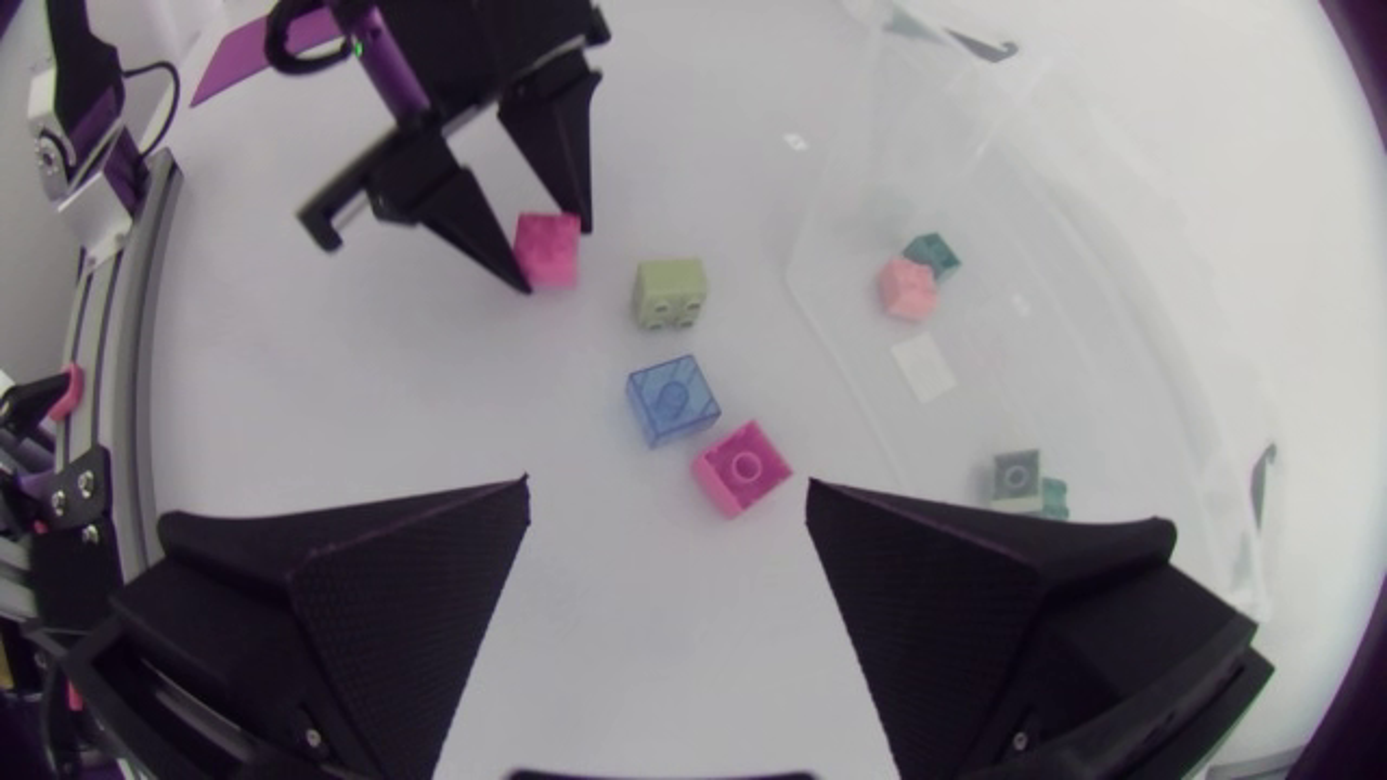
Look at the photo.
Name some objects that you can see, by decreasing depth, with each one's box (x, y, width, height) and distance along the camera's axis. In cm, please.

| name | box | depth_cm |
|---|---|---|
| grey green block | [904, 234, 56, 50] | 29.8 |
| grey green block | [990, 451, 55, 63] | 23.0 |
| light green block | [633, 258, 76, 71] | 22.9 |
| grey green block | [1032, 477, 39, 43] | 22.9 |
| blue translucent block | [626, 355, 96, 93] | 21.6 |

